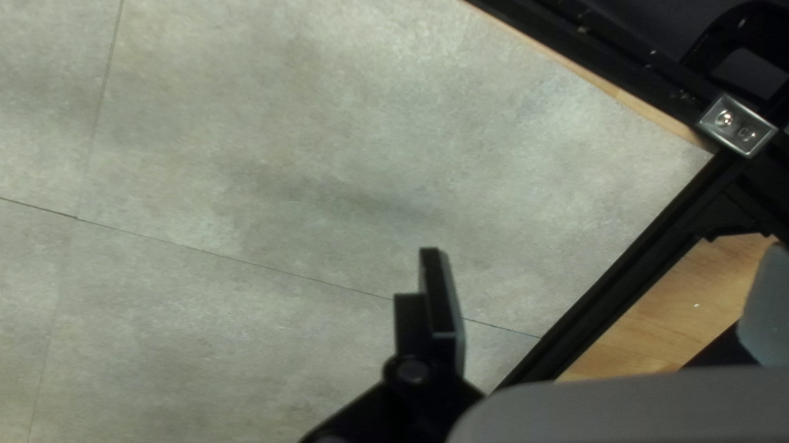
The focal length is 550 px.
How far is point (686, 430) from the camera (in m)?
0.077
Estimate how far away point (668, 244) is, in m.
0.328
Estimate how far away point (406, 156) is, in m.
0.274
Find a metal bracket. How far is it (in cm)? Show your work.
Position in the image: (729, 123)
Edge pixels: (708, 108), (764, 145)
Apparent size = √((764 − 708)² + (145 − 108)²) = 67 px
True size ≈ 3.4 cm
Depth = focal length × true size / apparent size = 550 × 3.4 / 67 = 27.9 cm
